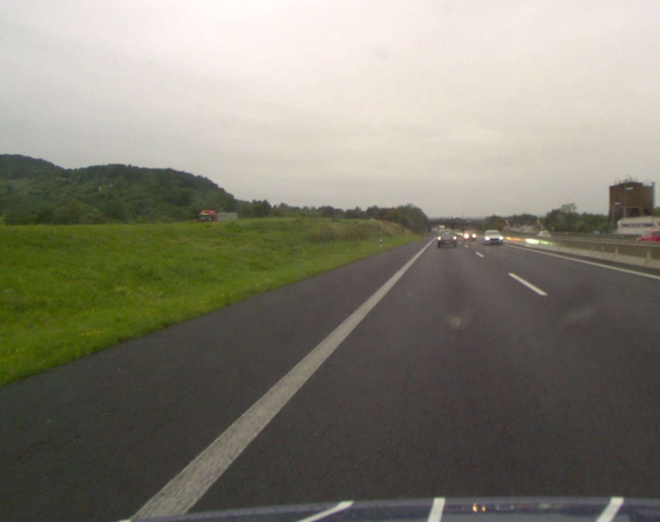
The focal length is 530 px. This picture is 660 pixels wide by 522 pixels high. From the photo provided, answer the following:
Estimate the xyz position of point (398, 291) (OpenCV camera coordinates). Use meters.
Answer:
(2.06, 0.84, 14.67)

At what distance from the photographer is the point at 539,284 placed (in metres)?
14.3

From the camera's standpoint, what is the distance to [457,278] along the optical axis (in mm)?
17229

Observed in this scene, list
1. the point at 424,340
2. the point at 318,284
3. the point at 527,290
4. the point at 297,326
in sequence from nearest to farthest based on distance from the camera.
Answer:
the point at 424,340
the point at 297,326
the point at 527,290
the point at 318,284

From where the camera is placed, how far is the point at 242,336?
9.45 meters

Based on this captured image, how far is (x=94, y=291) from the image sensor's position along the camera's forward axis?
48.5 feet

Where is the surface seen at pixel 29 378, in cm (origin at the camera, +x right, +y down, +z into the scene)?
(-344, 139, 731)

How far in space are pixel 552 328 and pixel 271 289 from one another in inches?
377

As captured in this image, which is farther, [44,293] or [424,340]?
[44,293]

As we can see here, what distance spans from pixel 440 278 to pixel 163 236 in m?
17.0

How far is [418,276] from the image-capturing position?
18.7 m

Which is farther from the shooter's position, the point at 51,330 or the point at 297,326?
the point at 51,330

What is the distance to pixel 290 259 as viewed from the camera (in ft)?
96.1

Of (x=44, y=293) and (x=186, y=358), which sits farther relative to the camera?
(x=44, y=293)

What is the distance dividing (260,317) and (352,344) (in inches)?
147

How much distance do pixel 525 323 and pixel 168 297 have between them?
1054cm

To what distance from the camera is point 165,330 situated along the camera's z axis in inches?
408

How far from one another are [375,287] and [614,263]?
35.9ft

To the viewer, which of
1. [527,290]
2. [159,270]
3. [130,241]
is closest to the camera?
[527,290]

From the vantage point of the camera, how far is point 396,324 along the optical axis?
9.35 metres

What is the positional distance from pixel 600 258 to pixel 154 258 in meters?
18.4

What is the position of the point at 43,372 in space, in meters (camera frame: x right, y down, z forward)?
(-3.49, 1.40, 7.73)

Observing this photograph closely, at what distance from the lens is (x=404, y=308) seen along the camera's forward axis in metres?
11.2
